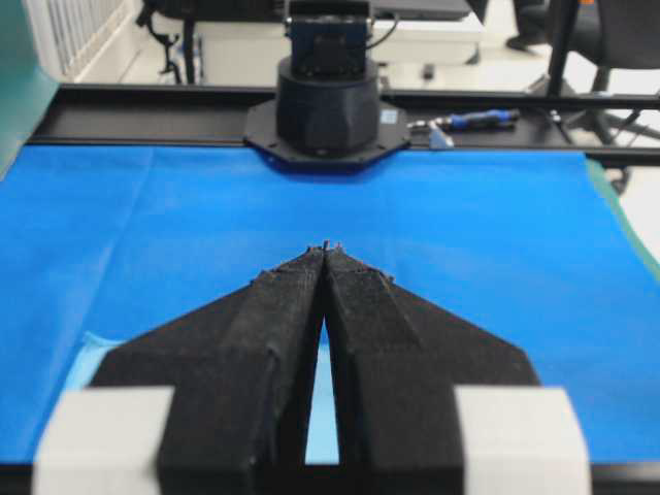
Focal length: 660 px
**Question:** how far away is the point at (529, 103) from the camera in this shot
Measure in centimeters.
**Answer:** 76.5 cm

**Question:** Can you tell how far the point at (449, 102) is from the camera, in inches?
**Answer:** 29.7 in

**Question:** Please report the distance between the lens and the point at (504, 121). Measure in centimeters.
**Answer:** 71.8 cm

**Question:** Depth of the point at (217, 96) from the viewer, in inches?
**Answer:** 29.3 in

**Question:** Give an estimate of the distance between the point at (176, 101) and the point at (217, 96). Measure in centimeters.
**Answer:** 4.6 cm

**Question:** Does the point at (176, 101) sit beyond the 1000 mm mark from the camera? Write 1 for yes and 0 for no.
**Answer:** 0

